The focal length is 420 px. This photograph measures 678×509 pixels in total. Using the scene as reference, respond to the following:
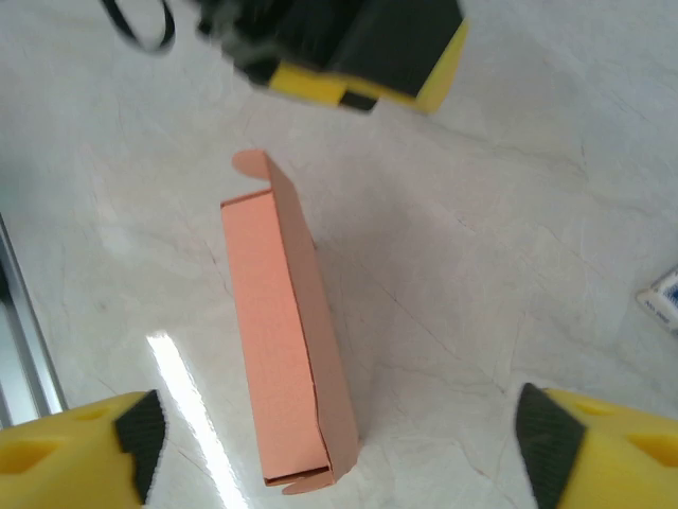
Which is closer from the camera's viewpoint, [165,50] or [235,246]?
[235,246]

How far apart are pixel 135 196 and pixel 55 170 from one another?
0.091 metres

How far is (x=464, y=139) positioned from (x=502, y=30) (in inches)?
4.78

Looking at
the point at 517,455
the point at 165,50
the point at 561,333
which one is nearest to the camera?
the point at 517,455

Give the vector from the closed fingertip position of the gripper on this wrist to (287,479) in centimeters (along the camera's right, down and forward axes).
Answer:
(-2.3, 6.7, 9.6)

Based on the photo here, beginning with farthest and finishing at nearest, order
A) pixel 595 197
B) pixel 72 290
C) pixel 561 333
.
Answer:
pixel 72 290
pixel 595 197
pixel 561 333

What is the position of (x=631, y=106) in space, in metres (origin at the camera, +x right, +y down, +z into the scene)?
(0.244, -0.122, 0.338)

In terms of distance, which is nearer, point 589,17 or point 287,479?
point 287,479

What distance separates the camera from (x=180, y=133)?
0.383 m

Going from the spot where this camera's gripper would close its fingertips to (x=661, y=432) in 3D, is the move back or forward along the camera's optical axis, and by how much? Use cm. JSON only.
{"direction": "back", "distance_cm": 2.4}

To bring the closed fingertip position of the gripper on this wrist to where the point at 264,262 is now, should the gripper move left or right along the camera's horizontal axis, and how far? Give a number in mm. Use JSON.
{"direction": "left", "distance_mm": 38}

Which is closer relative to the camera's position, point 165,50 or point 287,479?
point 287,479

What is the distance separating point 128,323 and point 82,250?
8.4 centimetres

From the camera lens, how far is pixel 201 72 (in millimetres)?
403

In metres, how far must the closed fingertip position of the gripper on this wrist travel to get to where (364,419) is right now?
0.211

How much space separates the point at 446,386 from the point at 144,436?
0.241 m

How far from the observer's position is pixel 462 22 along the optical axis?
0.155m

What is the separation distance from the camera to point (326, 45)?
0.464ft

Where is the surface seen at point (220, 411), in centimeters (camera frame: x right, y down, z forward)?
(-8.2, 11.3, 30.1)

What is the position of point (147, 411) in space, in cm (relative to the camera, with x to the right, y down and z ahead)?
(-3.9, 3.2, 8.6)

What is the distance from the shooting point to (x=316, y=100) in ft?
0.751

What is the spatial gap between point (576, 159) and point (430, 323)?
0.178 metres

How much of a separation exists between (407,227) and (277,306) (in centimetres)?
15.3

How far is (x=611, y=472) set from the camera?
6.3cm

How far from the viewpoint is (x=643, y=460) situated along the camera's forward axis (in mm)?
60

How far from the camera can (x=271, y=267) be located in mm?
218

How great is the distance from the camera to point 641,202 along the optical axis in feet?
1.024
